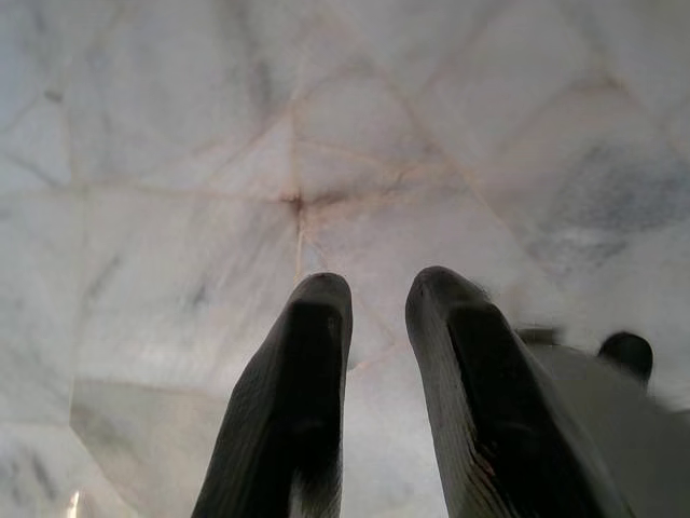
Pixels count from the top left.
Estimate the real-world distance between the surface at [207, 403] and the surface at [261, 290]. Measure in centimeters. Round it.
21
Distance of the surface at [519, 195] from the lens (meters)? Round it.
0.65
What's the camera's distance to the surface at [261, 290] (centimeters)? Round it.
70
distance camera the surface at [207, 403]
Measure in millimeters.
723
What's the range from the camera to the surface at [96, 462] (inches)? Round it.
30
